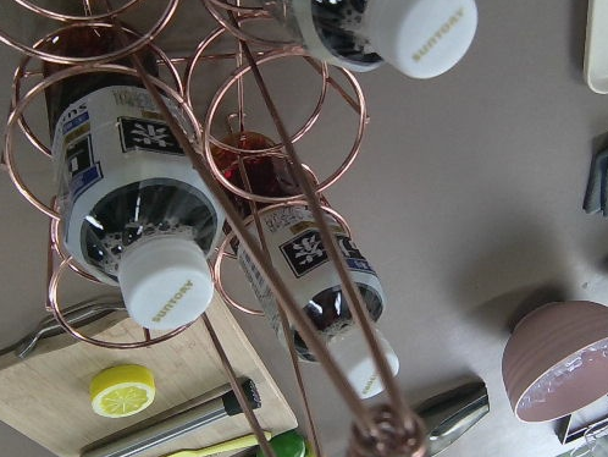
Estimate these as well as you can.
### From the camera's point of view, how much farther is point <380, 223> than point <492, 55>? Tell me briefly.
3.9 inches behind.

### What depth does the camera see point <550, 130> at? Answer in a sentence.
I'd say 20.8 inches.

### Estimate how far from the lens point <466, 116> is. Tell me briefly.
Roughly 19.1 inches.

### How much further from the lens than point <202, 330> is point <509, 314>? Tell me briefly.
Around 7.7 inches, I think.

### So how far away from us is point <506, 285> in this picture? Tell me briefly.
Around 27.4 inches.

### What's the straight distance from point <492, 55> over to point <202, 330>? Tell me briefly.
Around 14.2 inches.

